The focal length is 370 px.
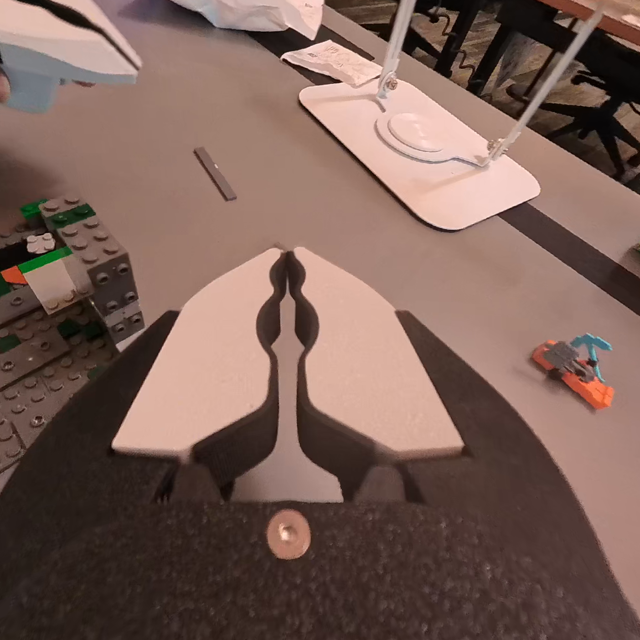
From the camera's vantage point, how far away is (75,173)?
236 millimetres

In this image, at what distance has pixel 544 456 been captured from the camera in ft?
0.230

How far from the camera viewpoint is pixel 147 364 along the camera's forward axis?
79 mm

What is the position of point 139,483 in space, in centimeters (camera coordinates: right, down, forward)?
(-2.9, 2.6, 6.0)

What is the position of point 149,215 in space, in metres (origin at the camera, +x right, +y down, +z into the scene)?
(-0.118, -0.072, 0.234)

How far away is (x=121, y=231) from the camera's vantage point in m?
0.222

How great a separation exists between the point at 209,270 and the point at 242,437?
0.173 metres

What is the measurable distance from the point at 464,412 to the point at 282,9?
476 mm

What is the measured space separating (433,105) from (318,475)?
1.350 feet

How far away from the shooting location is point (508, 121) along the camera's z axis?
0.439 m

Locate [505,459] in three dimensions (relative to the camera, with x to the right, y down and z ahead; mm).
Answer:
(31, 23, 69)

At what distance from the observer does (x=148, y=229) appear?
0.228 meters

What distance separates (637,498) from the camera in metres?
0.224

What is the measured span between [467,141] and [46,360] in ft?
1.357

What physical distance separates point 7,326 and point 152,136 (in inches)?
7.35

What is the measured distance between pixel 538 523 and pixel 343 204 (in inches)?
10.20

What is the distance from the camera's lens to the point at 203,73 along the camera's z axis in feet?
1.125

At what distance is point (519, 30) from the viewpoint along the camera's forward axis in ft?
4.182
